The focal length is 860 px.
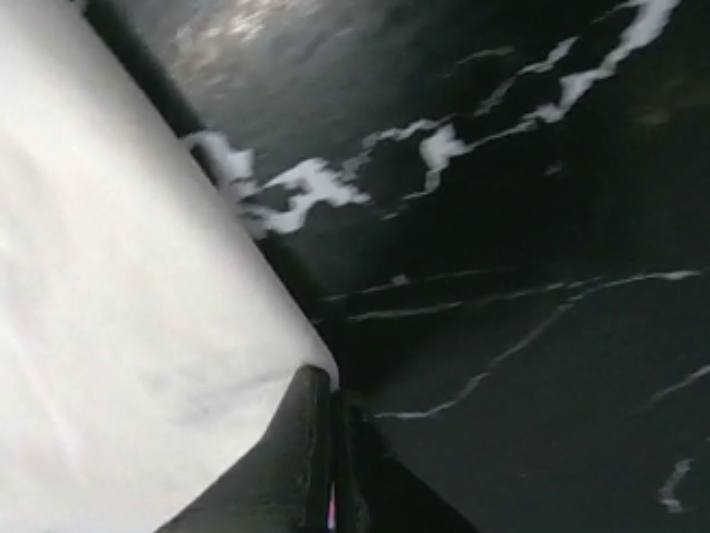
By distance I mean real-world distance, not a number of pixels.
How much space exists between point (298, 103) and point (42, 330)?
2.59 inches

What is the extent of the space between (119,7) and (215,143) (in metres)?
0.023

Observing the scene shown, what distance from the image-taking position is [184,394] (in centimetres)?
15.5

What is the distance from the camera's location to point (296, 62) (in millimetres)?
121

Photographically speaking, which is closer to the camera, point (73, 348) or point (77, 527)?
point (73, 348)

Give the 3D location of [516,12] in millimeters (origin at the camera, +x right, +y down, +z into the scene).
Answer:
(21, -33, 111)

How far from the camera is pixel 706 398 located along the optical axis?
5.50 inches

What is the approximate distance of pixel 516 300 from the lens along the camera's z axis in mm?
136

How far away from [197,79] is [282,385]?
2.16 inches

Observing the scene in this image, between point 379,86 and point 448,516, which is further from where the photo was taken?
point 379,86

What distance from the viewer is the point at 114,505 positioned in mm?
176

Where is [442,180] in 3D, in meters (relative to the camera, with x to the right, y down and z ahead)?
(0.013, -0.013, 0.127)

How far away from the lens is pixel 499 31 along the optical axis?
0.113 meters

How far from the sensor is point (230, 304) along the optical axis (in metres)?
0.142

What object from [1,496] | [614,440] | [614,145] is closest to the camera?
[614,145]

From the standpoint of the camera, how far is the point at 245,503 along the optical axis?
0.287 feet

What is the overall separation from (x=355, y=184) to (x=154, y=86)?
1.30 inches

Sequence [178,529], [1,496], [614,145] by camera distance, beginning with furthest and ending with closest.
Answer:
[1,496] > [614,145] > [178,529]

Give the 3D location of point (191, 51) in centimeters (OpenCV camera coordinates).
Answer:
(-2.3, -3.1, 12.3)

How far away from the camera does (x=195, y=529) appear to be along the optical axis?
0.081 m

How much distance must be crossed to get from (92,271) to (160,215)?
18mm

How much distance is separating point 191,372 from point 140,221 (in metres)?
0.031

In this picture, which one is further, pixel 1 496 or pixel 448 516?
pixel 1 496
